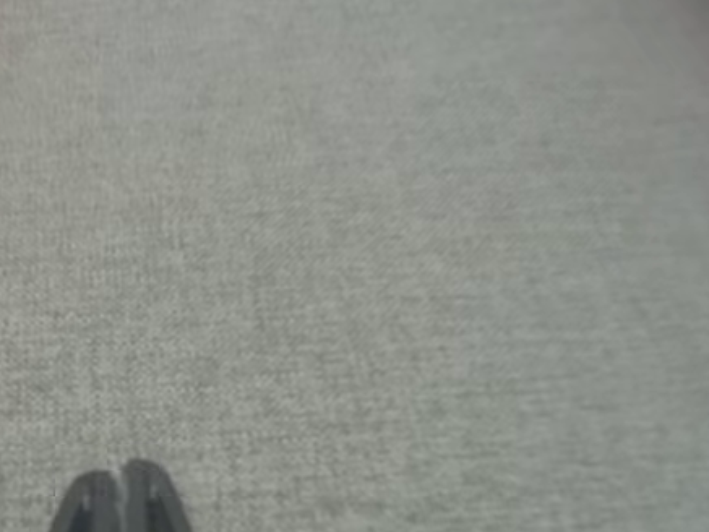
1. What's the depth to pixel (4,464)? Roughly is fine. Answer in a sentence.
Its depth is about 4 in.
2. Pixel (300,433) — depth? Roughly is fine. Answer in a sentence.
Pixel (300,433) sits about 4 in away.
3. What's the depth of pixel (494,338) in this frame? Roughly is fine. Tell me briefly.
Estimated at 5 in.
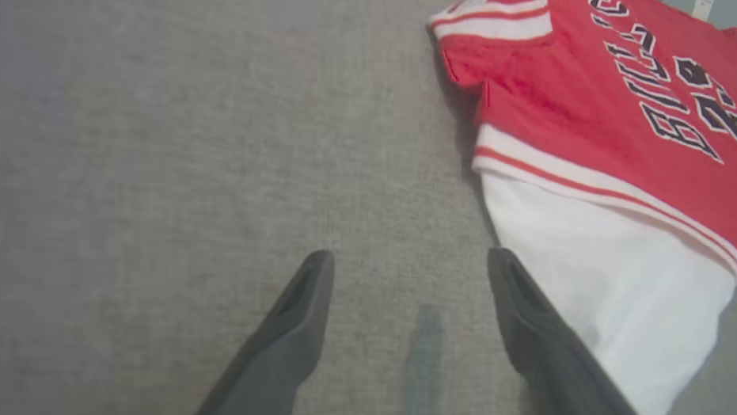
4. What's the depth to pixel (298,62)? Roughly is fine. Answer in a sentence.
Its depth is about 6 in.
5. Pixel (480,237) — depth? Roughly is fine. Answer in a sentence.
Pixel (480,237) sits about 6 in away.
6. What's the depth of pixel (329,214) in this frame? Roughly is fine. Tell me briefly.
Estimated at 5 in.
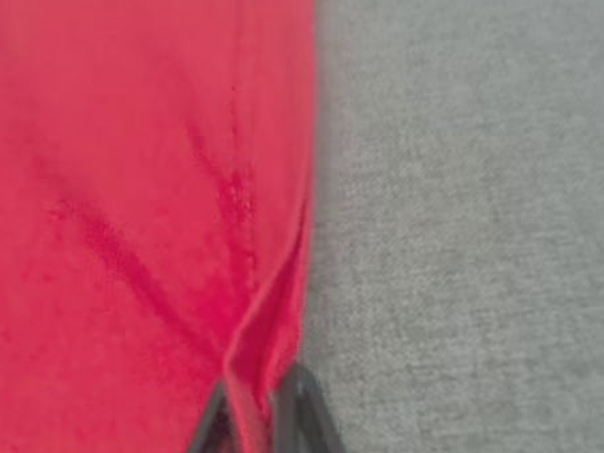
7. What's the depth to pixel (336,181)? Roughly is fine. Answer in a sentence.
Its depth is about 5 in.
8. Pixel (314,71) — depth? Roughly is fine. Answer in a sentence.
Pixel (314,71) sits about 5 in away.
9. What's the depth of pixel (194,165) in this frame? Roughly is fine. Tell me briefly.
Estimated at 5 in.
